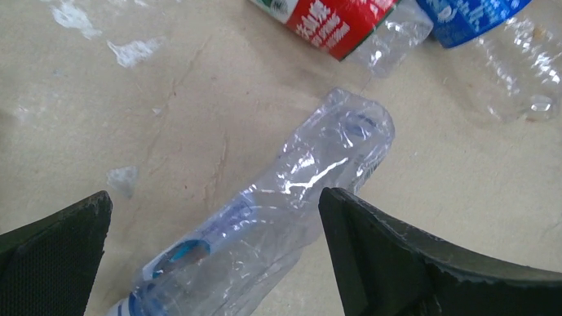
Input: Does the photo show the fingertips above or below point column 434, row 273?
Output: Above
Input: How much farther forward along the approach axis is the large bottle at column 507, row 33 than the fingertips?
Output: 9.1 centimeters
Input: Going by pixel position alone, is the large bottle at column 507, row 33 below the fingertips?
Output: No
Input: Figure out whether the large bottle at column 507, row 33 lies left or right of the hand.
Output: Right
